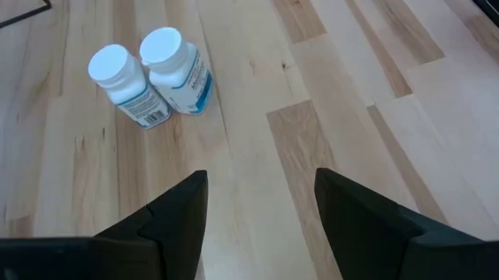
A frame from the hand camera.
1. Q: how far are the fingertips from the white bottle @ x=114, y=69?
About 0.19 meters
